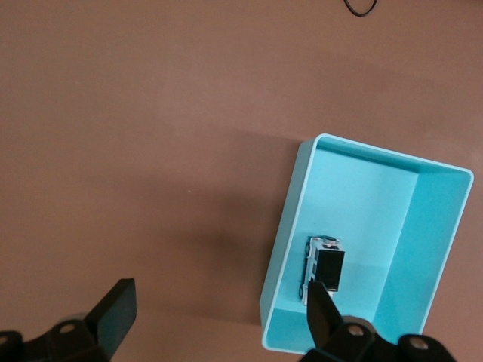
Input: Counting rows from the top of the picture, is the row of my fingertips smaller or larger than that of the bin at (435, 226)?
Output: larger
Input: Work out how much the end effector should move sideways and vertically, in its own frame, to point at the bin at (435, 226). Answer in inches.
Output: right: 12.4 / down: 1.7
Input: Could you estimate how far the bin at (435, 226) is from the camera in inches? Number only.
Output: 17.9
